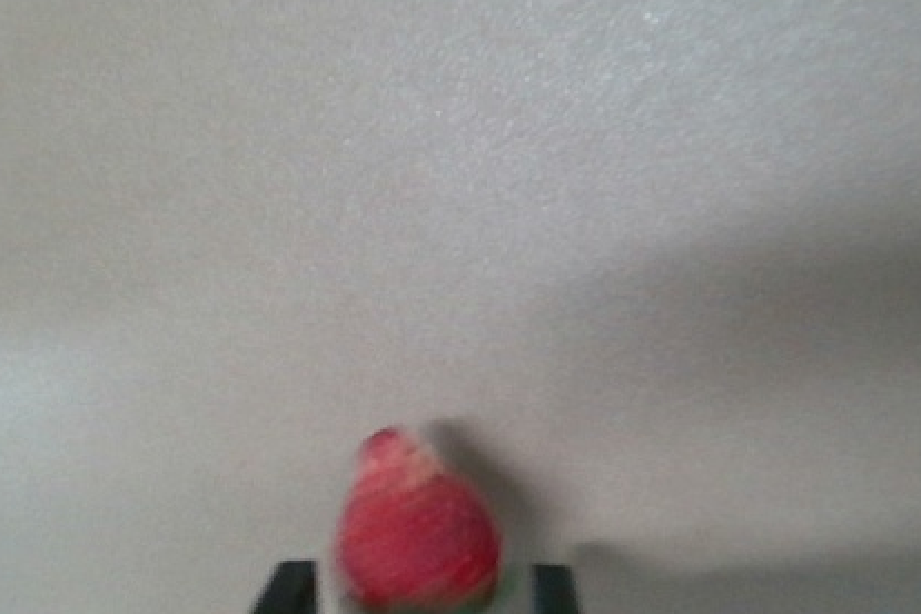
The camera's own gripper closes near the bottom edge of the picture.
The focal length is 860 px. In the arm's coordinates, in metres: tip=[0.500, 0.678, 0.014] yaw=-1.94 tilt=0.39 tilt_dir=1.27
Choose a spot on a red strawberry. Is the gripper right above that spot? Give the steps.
Red strawberry: pixel (417, 546)
Where the gripper would land: (427, 612)
Error right in the image ≈ 0.002 m
Error up in the image ≈ 0.017 m
Image right, in the arm's axes = (cos(yaw), sin(yaw)) = (cos(-1.94), sin(-1.94)) = (-0.361, -0.933)
Image up, in the arm's axes = (-sin(yaw), cos(yaw)) = (0.933, -0.361)
Move = error right · image right + error up · image up = 0.002 · (-0.361, -0.933) + 0.017 · (0.933, -0.361) = (0.015, -0.008) m
New position = tip + move = (0.500, 0.678) + (0.015, -0.008) = (0.515, 0.670) m
Distance to move = √(0.015² + (-0.008)²) = 0.017 m
Lined up (within 0.02 m)? 0.017 < 0.02, so yes
